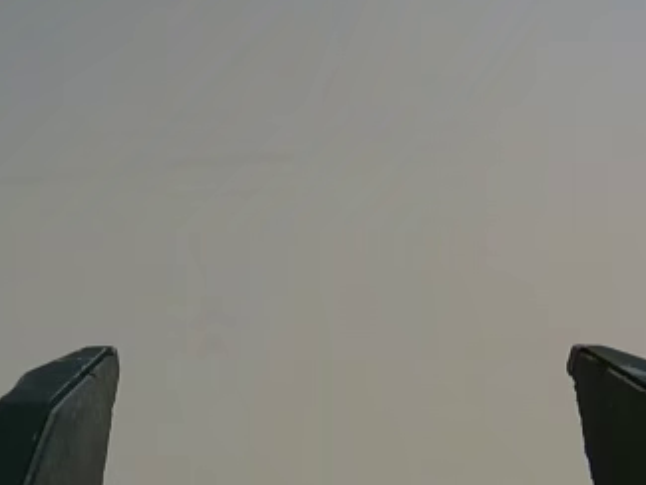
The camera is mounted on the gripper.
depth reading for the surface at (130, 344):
30.3 cm
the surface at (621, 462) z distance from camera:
10.7 cm
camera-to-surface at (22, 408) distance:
9.5 cm
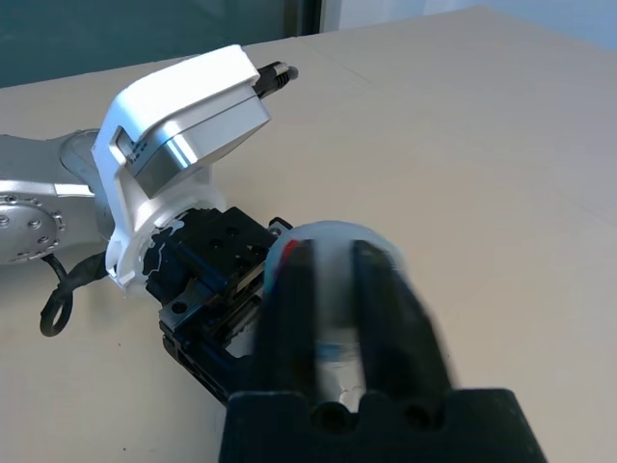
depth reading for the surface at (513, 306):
32.5 cm
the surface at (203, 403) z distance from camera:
25.5 cm
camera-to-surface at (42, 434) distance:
23.6 cm
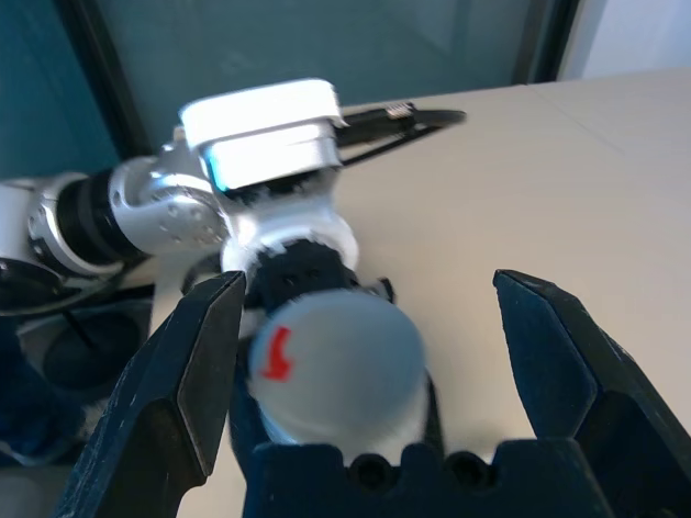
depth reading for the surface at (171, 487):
7.8 cm
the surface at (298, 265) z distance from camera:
19.7 cm
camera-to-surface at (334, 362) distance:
12.4 cm
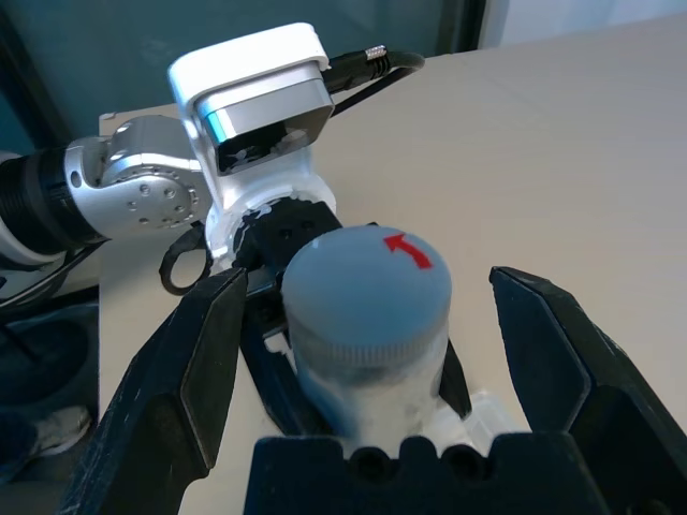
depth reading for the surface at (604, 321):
34.7 cm
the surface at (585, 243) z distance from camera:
41.9 cm
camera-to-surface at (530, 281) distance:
10.5 cm
